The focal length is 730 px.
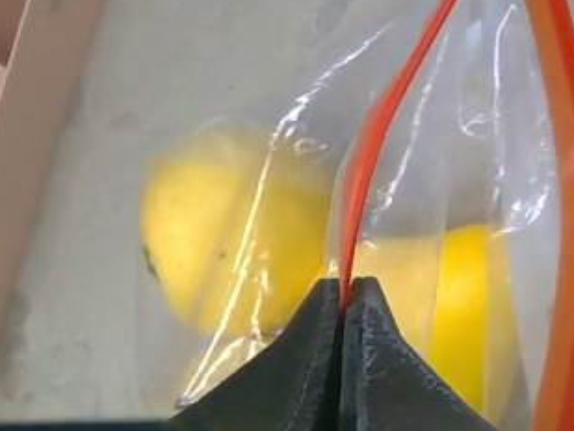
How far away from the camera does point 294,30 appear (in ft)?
1.10

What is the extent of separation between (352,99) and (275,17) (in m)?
0.06

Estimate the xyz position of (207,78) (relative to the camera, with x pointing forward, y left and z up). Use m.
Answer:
(0.362, 0.038, 0.068)

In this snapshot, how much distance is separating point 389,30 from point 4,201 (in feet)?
0.73

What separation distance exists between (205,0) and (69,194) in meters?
0.13

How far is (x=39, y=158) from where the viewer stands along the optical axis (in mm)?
408

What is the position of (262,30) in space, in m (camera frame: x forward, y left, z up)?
(0.345, 0.011, 0.088)

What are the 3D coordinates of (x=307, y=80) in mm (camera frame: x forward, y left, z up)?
(330, -10, 62)

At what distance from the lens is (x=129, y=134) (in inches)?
15.24

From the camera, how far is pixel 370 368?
96mm

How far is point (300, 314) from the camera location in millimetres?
123

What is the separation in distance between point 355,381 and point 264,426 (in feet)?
0.06

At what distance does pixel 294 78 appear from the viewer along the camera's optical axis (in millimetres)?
334

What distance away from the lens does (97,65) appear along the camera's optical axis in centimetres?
40.2

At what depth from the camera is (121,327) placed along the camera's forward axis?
1.253ft

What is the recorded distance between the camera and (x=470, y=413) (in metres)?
0.08
